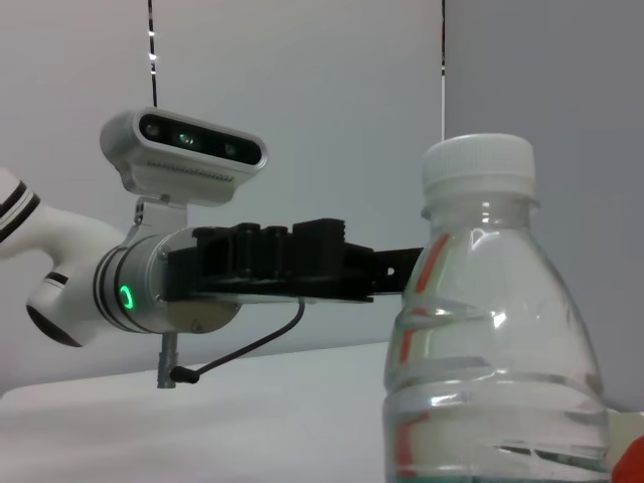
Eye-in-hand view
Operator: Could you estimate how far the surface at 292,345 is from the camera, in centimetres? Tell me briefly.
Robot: Measured from the camera, the surface at 292,345 is 86.8 centimetres away.
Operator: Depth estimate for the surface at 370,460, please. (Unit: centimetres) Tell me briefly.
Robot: From the viewpoint of this photo, the surface at 370,460 is 52.9 centimetres away.
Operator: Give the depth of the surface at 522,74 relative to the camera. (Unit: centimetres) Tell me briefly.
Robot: The surface at 522,74 has a depth from the camera of 71.4 centimetres.
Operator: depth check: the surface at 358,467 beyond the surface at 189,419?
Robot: no
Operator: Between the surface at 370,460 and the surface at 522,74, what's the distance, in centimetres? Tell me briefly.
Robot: The 3D distance between the surface at 370,460 and the surface at 522,74 comes to 46.6 centimetres.
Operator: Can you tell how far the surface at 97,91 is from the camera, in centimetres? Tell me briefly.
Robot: The surface at 97,91 has a depth from the camera of 75.9 centimetres.
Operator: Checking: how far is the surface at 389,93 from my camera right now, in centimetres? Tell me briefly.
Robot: In this image, the depth of the surface at 389,93 is roughly 86.7 centimetres.
